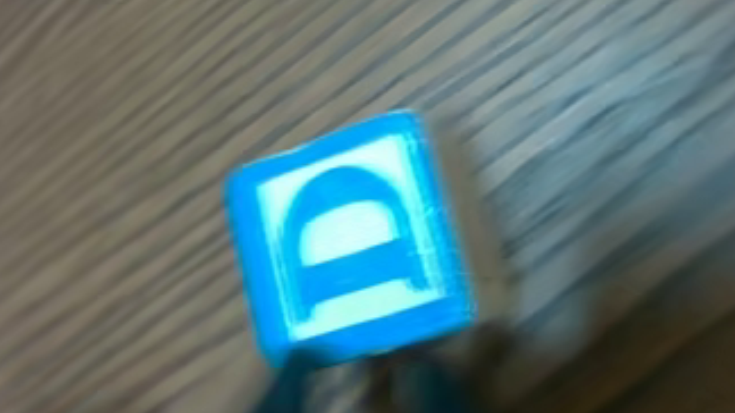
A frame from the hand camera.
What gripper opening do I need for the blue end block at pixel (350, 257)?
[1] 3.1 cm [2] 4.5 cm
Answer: 1
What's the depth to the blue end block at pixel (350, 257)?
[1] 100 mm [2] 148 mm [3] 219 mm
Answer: 1
